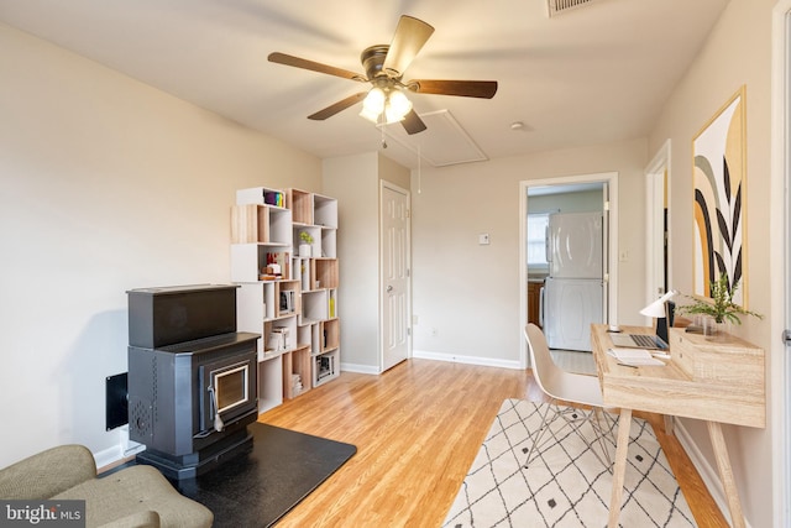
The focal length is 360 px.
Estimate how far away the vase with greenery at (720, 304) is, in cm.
162.1
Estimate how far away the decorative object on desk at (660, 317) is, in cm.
226.4
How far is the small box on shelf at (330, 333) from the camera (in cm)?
394.5
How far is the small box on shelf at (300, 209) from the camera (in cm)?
356.8
